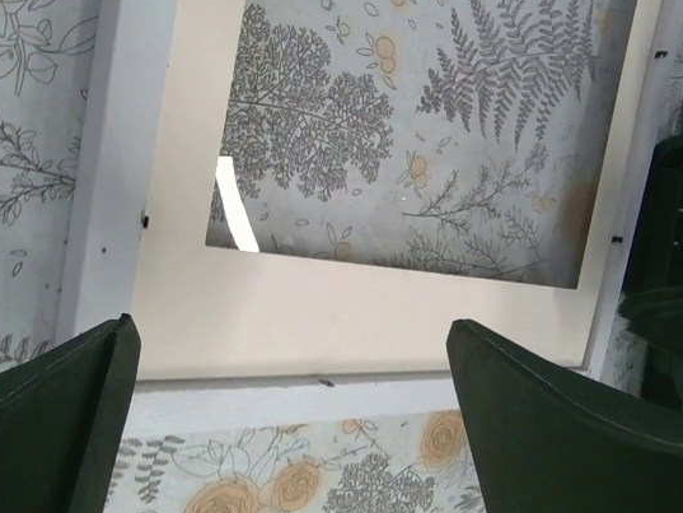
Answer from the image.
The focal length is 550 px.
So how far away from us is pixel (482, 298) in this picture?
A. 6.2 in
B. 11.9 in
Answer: B
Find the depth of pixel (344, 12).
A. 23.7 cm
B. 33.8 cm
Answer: A
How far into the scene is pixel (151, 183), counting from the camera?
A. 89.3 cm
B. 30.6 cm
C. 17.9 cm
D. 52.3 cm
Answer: C
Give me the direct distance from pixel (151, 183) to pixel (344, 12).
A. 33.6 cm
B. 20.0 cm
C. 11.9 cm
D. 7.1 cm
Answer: C
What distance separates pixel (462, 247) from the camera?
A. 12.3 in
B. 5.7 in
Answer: A
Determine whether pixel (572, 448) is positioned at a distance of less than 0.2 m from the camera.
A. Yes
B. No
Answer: A
